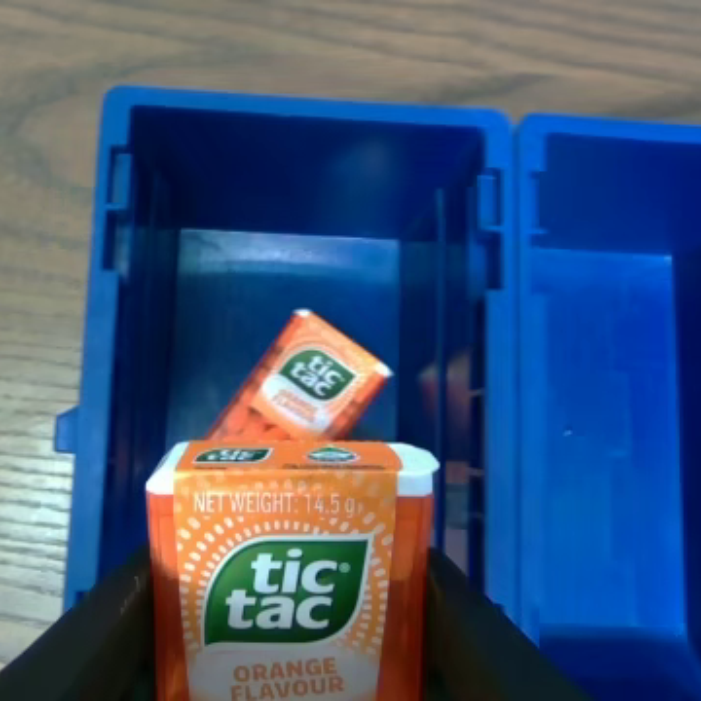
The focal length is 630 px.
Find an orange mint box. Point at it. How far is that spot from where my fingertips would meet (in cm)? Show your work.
Where the fingertips would meet: at (278, 585), depth ≈ 9.6 cm
Orange mint box: at (293, 518), depth ≈ 7.4 cm
Ahead = object depth − fingertip depth = 7.4 − 9.6 = -2.2 cm
Right of the fingertips ≈ 0.2 cm
Down from the fingertips ≈ -1.6 cm
Straight-line distance = √(ahead² + right² + down²) = √((-2.2)² + 0.2² + (-1.6)²) = 2.7 cm
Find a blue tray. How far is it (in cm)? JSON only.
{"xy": [622, 285], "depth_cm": 23.0}
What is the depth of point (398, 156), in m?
0.169
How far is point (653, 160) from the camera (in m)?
0.164
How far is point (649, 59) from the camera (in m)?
0.246
